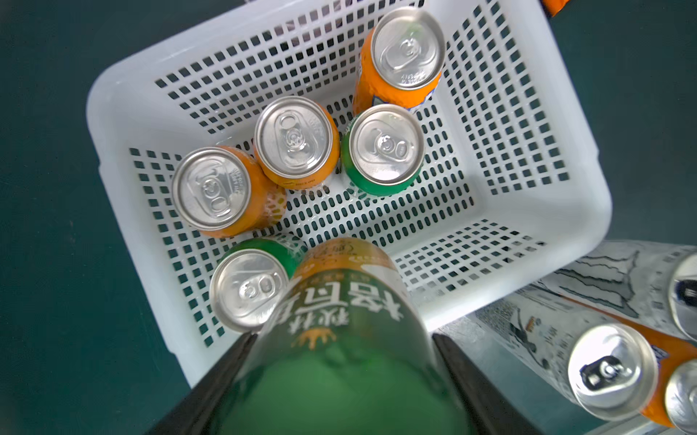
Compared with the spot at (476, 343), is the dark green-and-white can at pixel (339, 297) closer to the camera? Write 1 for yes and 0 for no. 1
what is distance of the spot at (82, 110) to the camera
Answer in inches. Close to 11.2 inches.
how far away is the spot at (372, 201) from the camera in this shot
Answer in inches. 11.3 inches from the camera.
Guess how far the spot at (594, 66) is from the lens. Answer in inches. It's 11.6 inches away.
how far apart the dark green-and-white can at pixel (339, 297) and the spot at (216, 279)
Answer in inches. I'd say 5.0 inches.
